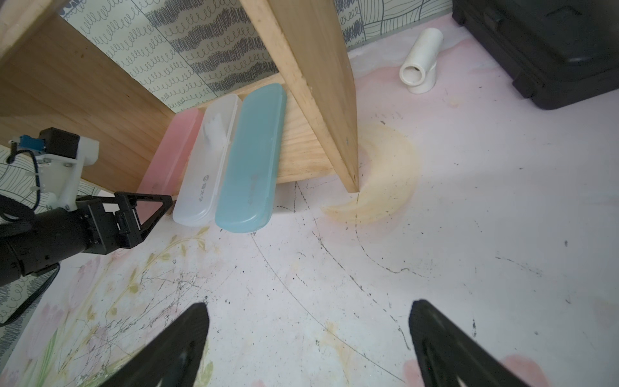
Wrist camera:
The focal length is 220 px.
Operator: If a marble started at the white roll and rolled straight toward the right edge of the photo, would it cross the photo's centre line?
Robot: no
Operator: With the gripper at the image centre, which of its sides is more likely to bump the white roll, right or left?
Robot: right
